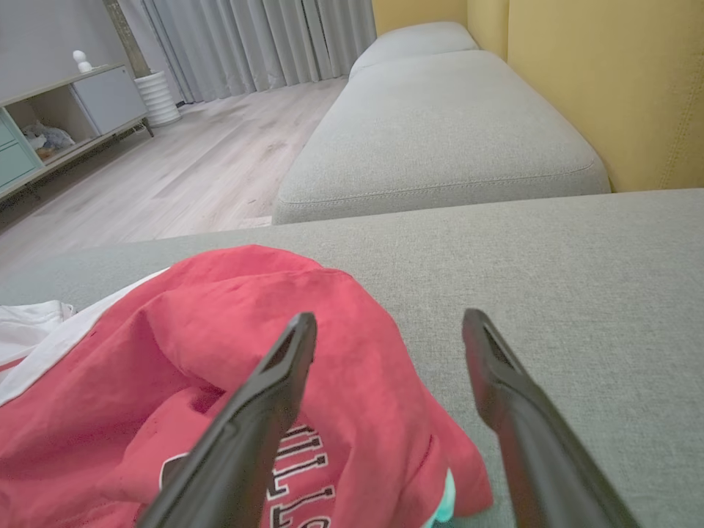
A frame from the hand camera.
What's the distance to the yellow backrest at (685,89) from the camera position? roughly 40.9cm
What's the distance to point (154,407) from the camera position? roughly 18.5cm
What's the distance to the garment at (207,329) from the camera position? roughly 15.8cm
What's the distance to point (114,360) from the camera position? roughly 18.5cm
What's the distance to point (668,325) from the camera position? roughly 21.7cm
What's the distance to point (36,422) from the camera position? roughly 18.7cm
